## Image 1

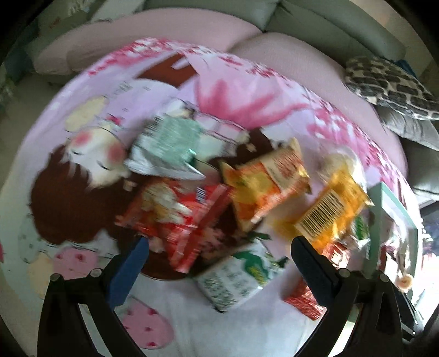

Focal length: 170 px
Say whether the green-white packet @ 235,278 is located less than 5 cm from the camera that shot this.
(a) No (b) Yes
a
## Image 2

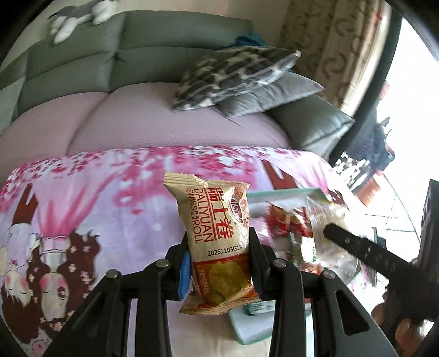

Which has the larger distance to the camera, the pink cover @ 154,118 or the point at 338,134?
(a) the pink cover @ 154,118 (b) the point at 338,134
b
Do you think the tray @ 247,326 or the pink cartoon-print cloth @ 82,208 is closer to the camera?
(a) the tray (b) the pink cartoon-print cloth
a
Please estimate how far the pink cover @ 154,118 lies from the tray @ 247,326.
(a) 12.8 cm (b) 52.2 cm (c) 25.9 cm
b
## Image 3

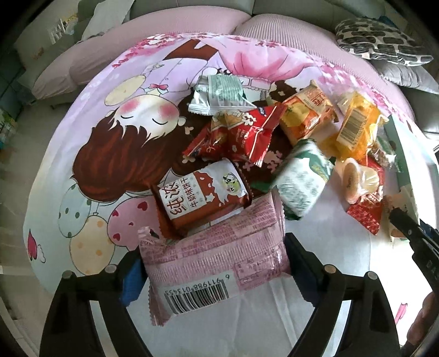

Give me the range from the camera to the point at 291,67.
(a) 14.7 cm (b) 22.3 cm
b
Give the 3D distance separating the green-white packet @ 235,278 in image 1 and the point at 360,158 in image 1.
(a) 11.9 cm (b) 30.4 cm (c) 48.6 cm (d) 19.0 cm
b
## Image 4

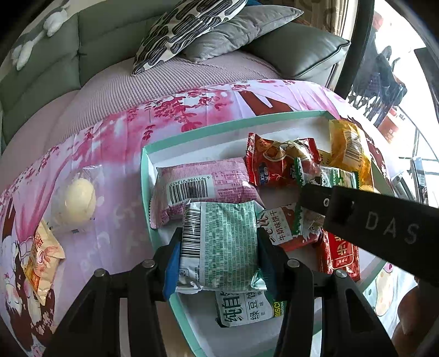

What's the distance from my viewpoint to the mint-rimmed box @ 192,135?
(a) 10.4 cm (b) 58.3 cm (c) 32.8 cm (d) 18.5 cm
d
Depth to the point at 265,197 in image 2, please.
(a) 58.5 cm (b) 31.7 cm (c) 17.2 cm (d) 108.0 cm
b
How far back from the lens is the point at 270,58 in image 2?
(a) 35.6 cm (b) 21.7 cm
a
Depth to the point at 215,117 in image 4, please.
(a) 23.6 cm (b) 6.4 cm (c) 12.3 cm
a
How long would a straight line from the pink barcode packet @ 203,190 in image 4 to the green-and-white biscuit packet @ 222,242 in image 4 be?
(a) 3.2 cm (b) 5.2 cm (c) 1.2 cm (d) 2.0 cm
b
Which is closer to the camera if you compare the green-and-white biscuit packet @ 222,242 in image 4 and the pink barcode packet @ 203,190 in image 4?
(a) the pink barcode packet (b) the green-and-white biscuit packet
b
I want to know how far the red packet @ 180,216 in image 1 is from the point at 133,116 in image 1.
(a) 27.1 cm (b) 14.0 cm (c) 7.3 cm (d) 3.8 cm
b
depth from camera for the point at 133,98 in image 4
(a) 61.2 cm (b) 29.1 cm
b
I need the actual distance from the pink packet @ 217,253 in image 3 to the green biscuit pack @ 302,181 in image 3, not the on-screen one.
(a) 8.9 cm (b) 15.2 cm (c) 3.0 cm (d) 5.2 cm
a
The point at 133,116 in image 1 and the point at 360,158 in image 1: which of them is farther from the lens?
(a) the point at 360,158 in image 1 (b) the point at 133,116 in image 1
a
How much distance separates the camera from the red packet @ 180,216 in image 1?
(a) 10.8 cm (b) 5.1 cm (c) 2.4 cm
a
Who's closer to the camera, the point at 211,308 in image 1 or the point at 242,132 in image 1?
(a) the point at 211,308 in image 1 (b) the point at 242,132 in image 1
a
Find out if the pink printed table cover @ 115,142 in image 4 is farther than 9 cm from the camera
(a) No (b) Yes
b
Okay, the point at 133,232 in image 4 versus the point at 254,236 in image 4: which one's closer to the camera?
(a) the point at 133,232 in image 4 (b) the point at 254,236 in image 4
b
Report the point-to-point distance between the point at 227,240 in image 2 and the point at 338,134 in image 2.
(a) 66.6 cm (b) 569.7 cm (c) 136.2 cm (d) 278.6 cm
a
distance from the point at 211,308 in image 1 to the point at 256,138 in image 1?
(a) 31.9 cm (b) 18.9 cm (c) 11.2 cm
b
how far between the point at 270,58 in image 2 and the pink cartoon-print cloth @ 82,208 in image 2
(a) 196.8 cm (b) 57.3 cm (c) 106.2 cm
b
